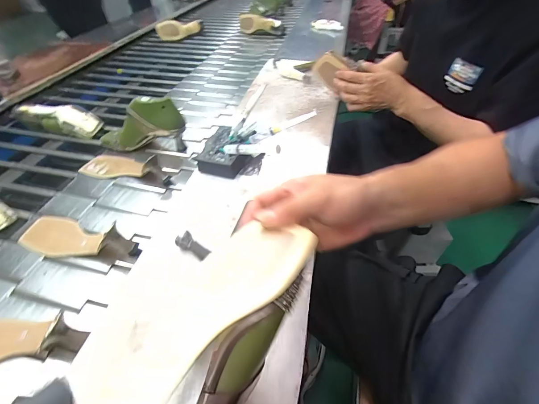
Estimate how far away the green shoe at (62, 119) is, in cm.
74.6
